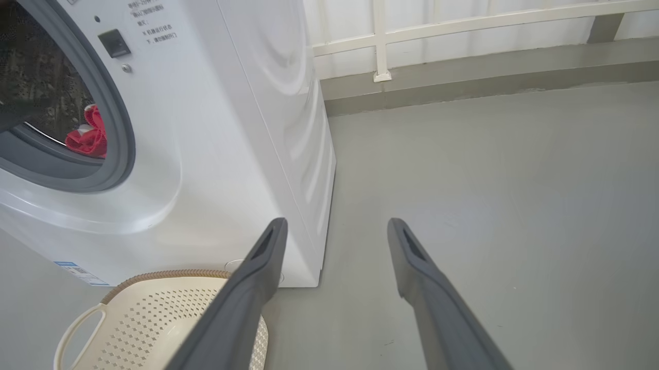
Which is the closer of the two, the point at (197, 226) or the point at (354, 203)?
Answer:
The point at (197, 226).
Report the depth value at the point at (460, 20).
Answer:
79.8 centimeters.
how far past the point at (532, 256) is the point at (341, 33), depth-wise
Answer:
41.2 centimeters.
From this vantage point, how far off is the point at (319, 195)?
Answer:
49.6 centimeters.
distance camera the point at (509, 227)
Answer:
47.8 centimeters.
